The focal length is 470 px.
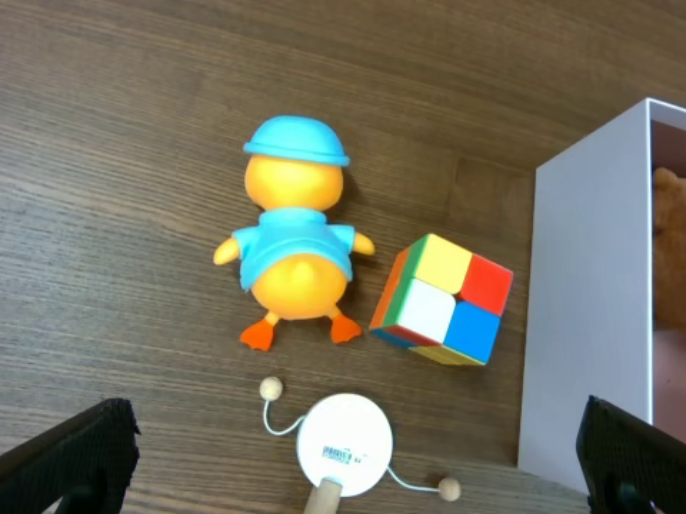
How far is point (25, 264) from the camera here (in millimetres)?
233

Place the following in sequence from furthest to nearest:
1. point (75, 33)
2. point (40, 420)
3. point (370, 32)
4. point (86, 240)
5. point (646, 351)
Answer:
point (370, 32) > point (75, 33) > point (86, 240) > point (40, 420) > point (646, 351)

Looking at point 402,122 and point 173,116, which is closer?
point 173,116

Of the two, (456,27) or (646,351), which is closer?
(646,351)

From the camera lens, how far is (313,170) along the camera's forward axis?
0.228m

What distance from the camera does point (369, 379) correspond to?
25.6 centimetres

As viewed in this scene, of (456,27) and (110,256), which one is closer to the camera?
(110,256)

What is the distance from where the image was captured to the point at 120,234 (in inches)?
9.67

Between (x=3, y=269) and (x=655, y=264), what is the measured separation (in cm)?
34.4

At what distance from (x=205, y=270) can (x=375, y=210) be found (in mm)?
103

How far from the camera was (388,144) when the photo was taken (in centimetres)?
29.1

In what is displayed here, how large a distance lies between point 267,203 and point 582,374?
18.1 centimetres

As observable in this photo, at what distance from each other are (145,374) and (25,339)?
5.8cm

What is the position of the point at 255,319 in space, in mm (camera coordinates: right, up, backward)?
(-47, -33, -251)

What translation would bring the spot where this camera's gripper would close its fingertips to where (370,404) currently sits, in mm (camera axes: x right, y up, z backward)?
(12, -44, -148)

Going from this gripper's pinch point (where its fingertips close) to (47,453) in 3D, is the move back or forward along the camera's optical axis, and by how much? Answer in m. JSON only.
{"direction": "back", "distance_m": 0.024}

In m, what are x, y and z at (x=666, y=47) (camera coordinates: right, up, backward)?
(0.263, 0.170, -0.364)

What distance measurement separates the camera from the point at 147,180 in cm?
25.5

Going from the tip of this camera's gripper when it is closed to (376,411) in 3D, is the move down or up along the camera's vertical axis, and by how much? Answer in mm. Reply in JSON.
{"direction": "down", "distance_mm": 48}

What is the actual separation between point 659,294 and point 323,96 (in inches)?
9.16

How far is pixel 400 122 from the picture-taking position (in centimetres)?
29.6

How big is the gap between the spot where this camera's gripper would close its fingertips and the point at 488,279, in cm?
15.2

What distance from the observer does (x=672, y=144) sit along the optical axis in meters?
0.250

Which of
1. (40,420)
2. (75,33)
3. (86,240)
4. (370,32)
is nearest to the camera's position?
(40,420)

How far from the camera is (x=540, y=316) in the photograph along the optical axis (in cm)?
27.4

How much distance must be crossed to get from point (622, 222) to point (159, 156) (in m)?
0.246

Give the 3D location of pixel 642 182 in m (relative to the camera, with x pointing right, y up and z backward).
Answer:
(0.145, 0.036, -0.218)
